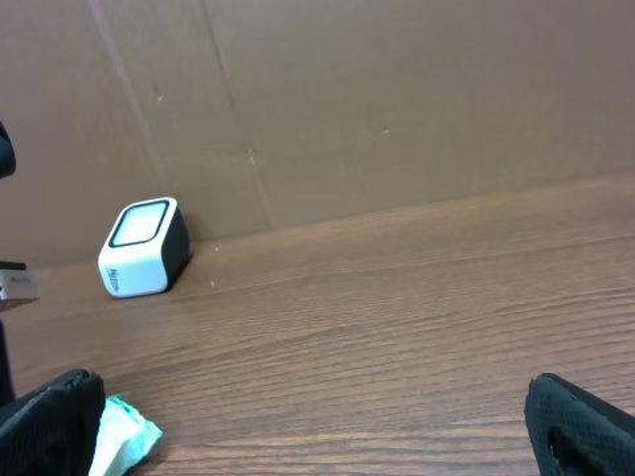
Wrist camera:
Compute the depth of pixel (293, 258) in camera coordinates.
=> roughly 56.2 centimetres
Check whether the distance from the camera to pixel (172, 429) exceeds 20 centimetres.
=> yes
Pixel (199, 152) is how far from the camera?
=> roughly 62.4 centimetres
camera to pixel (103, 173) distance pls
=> roughly 65.6 centimetres
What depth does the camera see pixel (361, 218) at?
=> roughly 62.6 centimetres
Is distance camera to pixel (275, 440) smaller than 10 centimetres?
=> no
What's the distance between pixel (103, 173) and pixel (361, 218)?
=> roughly 39.8 centimetres
